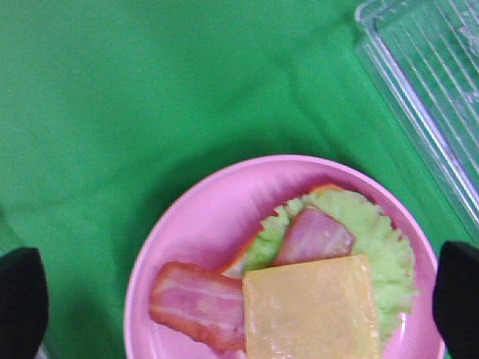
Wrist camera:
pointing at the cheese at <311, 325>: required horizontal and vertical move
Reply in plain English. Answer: The alignment correction needed for the cheese at <311, 325> in the gripper frame is 48 mm right and 144 mm down.
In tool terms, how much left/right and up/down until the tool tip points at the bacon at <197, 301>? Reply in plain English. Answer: Lining up the fingers on the bacon at <197, 301> means moving them 25 mm left and 128 mm down.
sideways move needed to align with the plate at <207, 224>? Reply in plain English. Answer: The lateral shift required before the jaws line up with the plate at <207, 224> is 19 mm left.
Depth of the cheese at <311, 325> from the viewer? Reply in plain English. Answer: The estimated depth of the cheese at <311, 325> from the camera is 314 mm.
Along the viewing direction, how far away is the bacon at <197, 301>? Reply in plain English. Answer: From the viewpoint of this photo, the bacon at <197, 301> is 311 mm away.
